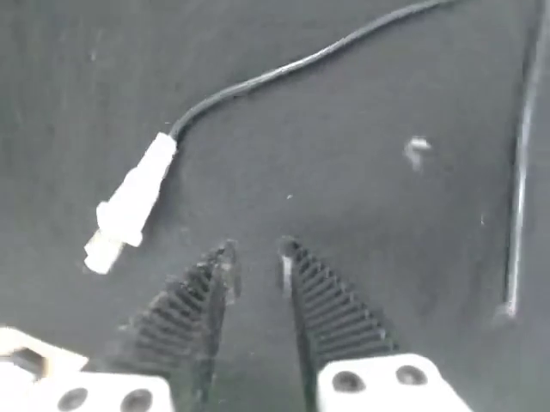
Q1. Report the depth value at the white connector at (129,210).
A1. Roughly 148 mm.

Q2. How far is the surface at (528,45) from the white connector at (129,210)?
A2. Roughly 170 mm.

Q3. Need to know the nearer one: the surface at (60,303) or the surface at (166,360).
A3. The surface at (166,360).

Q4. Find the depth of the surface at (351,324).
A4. Roughly 91 mm.

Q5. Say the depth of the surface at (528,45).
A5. Roughly 155 mm.

